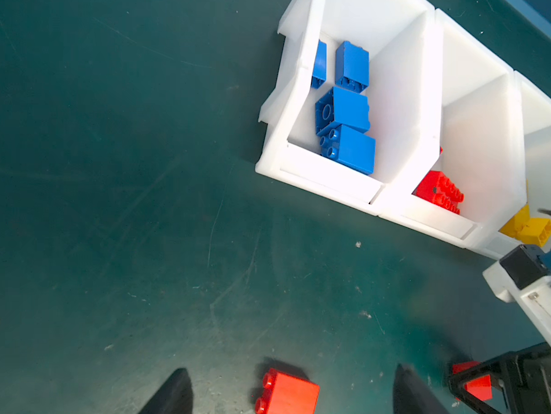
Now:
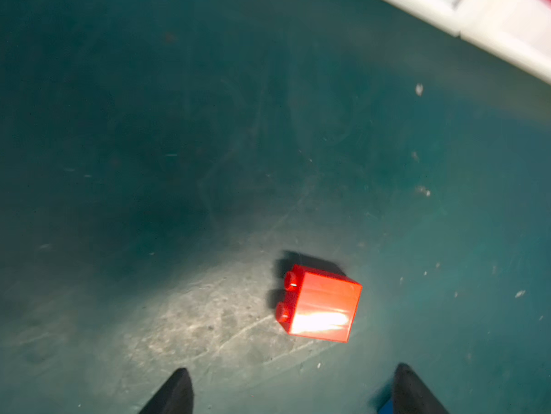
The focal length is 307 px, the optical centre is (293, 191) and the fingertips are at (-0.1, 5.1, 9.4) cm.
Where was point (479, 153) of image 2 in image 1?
[405, 287]
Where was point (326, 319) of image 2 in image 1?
[292, 412]
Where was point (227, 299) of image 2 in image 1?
[220, 394]
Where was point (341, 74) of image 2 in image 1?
[306, 236]
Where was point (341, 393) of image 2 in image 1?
out of view
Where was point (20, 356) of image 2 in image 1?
out of view
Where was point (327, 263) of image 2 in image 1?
[295, 368]
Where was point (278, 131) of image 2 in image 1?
[264, 271]
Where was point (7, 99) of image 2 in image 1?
[109, 253]
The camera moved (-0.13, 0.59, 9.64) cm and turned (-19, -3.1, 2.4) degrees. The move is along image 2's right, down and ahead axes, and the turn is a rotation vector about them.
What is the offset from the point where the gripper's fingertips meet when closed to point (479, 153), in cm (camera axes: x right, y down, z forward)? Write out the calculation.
Match in image 1: (405, 287)
Lens distortion: small
With the camera's turn undone = (405, 287) rotated by (19, 3.1, -2.4) degrees = (421, 178)
Disparity in x = 421 - 479 = -58 px
Pixels from centre = 421 - 293 = 128 px
Depth = (focal length * move right - pixels from centre * move ahead) / disparity = (307 * (-0.13) - 128 * 9.64) / (-58) = (-39.91 - 1233.92) / (-58) = -1273.83 / (-58) = 22.0 cm
Right of the camera = (x - centre x) * depth / focal length = (479 - 293) * 22.0 / 307 = 13.3 cm
Down from the camera = (y - centre y) * depth / focal length = (153 - 191) * 22.0 / 307 = -2.7 cm
Offset = (right, down, depth) - fingertips = (13.3, -2.7, 22.0) - (-0.1, 5.1, 9.4) = (13.4, -7.8, 12.6) cm
Is that point where the fingertips would close? no
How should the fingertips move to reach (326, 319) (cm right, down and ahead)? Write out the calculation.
Match in image 1: (292, 412)
Lens distortion: small, but non-square pixels can throw off triangulation
Depth by eye: about 16.4 cm
Right of the camera: about 1.8 cm
Down from the camera: about 6.3 cm
Offset = (right, down, depth) - fingertips = (1.8, 6.3, 16.4) - (-0.1, 5.1, 9.4) = (1.9, 1.2, 7.0) cm
Is that point where the fingertips would close? no
